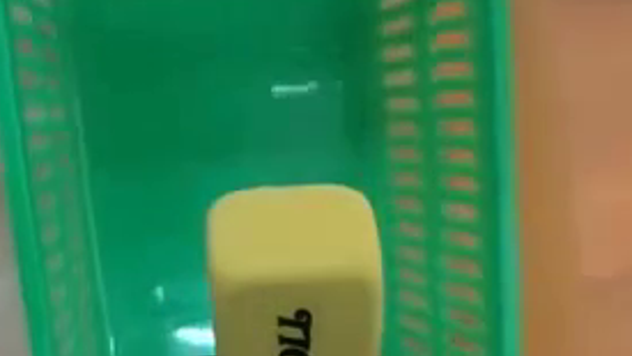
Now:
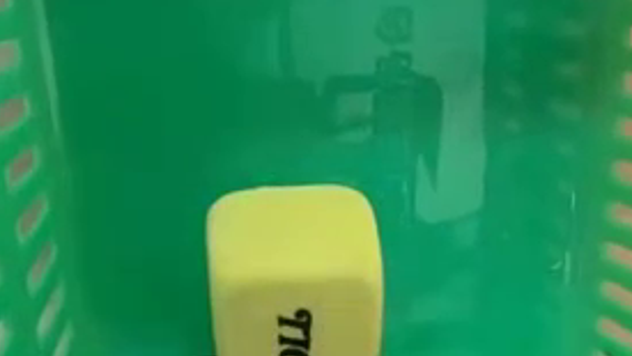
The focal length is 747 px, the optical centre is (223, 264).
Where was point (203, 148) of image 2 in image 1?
[163, 169]
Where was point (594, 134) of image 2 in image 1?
[384, 162]
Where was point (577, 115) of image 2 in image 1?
[374, 153]
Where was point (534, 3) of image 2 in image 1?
[342, 92]
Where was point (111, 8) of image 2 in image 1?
[114, 94]
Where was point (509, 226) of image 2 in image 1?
hidden
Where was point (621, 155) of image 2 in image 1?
[396, 171]
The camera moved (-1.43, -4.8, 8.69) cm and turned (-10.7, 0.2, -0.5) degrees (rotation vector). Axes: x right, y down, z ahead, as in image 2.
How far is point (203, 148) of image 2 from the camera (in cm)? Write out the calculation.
In image 1: (163, 169)
Lens distortion: small
With the camera's turn undone = (163, 169) rotated by (10.7, -0.2, 0.5) degrees = (159, 21)
Parallax in y = 21 − 148 = -127 px
Pixels from centre = 21 − 264 = -243 px
Depth = (focal length × move down − pixels from centre × move ahead) ÷ parallax = (747 × (-4.8) − (-243) × 8.69) ÷ (-127) = (-3585.6 − (-2111.67)) ÷ (-127) = -1473.93 ÷ (-127) = 11.6 cm
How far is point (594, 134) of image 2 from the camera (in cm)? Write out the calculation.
In image 1: (384, 162)
Lens distortion: small
With the camera's turn undone = (384, 162) rotated by (10.7, -0.2, 0.5) degrees = (390, 16)
Parallax in x = 390 − 594 = -204 px
Pixels from centre = 390 − 223 = 167 px
Depth = (focal length × move right − pixels from centre × move ahead) ÷ parallax = (747 × (-1.43) − 167 × 8.69) ÷ (-204) = (-1068.21 − 1451.23) ÷ (-204) = -2519.44 ÷ (-204) = 12.4 cm
